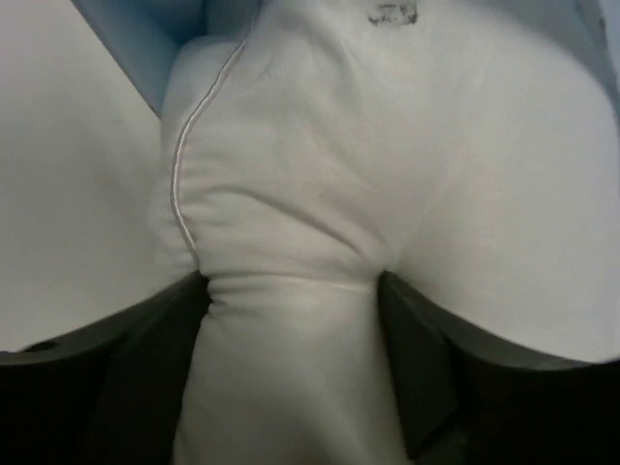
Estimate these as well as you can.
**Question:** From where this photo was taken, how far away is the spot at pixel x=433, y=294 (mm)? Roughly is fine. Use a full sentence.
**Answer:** Looking through the camera, the spot at pixel x=433, y=294 is about 143 millimetres away.

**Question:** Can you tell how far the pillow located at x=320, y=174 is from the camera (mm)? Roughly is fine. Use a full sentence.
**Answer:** The pillow located at x=320, y=174 has a depth from the camera of 138 millimetres.

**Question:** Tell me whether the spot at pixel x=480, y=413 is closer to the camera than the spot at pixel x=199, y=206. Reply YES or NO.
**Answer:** YES

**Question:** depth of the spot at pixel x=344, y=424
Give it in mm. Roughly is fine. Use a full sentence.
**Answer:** By my estimate, the spot at pixel x=344, y=424 is 115 millimetres from the camera.

